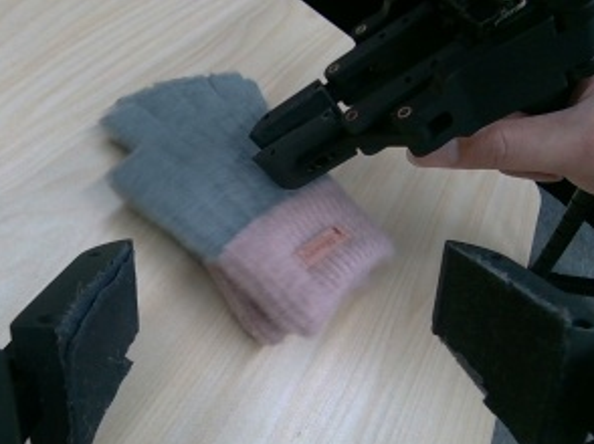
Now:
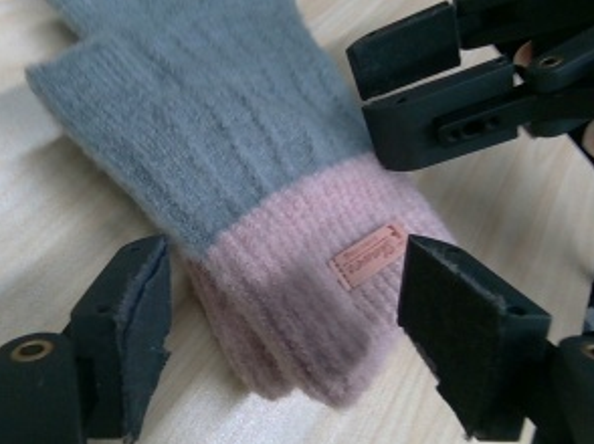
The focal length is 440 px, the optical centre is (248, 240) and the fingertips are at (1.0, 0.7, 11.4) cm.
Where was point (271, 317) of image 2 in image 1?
[259, 288]
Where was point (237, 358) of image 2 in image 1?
[248, 321]
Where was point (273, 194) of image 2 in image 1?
[254, 219]
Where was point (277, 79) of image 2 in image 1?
[251, 150]
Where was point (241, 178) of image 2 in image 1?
[234, 213]
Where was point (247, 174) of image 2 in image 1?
[237, 210]
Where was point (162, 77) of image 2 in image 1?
[179, 163]
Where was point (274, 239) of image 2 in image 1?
[257, 245]
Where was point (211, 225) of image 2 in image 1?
[218, 242]
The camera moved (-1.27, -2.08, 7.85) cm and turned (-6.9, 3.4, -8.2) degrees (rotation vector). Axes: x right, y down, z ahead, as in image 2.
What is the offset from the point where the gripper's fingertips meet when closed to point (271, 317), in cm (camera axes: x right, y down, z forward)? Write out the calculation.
In image 1: (259, 288)
Lens distortion: small
With the camera's turn undone = (259, 288) rotated by (6.9, -3.4, 8.2) degrees = (230, 234)
Disparity in y = 234 − 317 = -83 px
Pixels from centre = 234 − 240 = -6 px
Depth = (focal length × move down − pixels from centre × move ahead) / disparity = (440 × (-2.08) − (-6) × 7.85) / (-83) = (-915.2 − (-47.1)) / (-83) = -868.1 / (-83) = 10.5 cm
Right of the camera = (x − centre x) × depth / focal length = (271 − 248) × 10.5 / 440 = 0.5 cm
Down from the camera = (y − centre y) × depth / focal length = (317 − 240) × 10.5 / 440 = 1.8 cm
From the fingertips = (right, down, depth) − fingertips = (0.5, 1.8, 10.5) − (1.0, 0.7, 11.4) = (-0.5, 1.1, -0.9) cm
Between the fingers? yes
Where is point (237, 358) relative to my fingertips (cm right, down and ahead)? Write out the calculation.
In image 1: (248, 321)
Lens distortion: small
With the camera's turn undone = (248, 321) rotated by (6.9, -3.4, 8.2) degrees = (214, 265)
Disparity in y = 265 − 358 = -93 px
Pixels from centre = 265 − 240 = 25 px
Depth = (focal length × move down − pixels from centre × move ahead) / disparity = (440 × (-2.08) − 25 × 7.85) / (-93) = (-915.2 − 196.25) / (-93) = -1111.45 / (-93) = 12.0 cm
Right of the camera = (x − centre x) × depth / focal length = (237 − 248) × 12.0 / 440 = -0.3 cm
Down from the camera = (y − centre y) × depth / focal length = (358 − 240) × 12.0 / 440 = 3.2 cm
From the fingertips = (right, down, depth) − fingertips = (-0.3, 3.2, 12.0) − (1.0, 0.7, 11.4) = (-1.3, 2.5, 0.6) cm
Between the fingers? no
